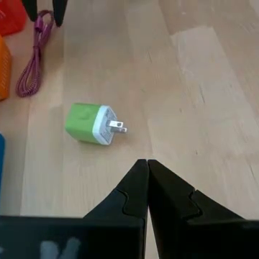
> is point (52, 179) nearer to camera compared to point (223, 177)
no
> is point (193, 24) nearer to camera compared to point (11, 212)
no
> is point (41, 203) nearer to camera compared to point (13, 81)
yes
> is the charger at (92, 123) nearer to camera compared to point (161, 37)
yes
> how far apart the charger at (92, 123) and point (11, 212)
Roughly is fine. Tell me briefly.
124 mm or so.
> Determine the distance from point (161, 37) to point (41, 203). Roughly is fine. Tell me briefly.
229 mm
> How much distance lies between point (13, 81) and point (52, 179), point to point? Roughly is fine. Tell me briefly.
Roughly 169 mm.
